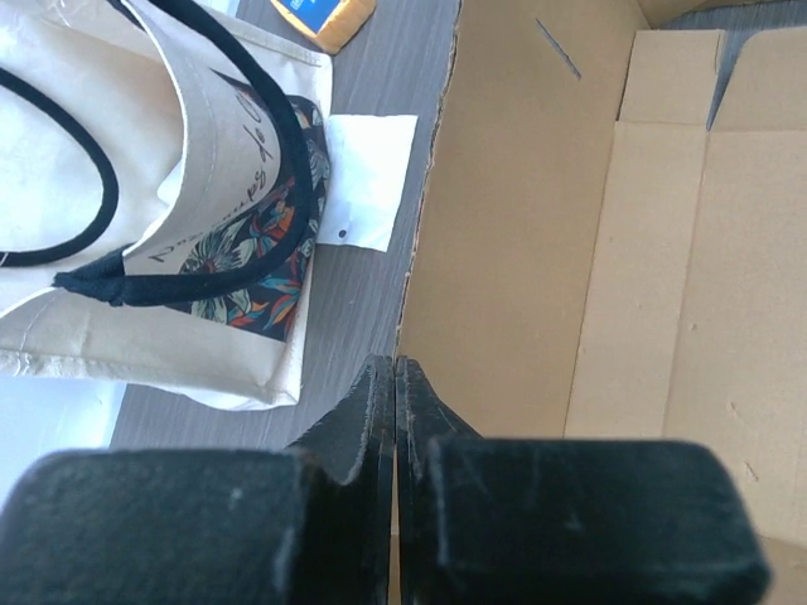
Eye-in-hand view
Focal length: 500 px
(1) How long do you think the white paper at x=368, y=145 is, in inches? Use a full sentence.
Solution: At its longest, the white paper at x=368, y=145 measures roughly 4.8 inches.
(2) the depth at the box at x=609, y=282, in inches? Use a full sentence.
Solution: Seen from the camera, the box at x=609, y=282 lies at a depth of 13.4 inches.
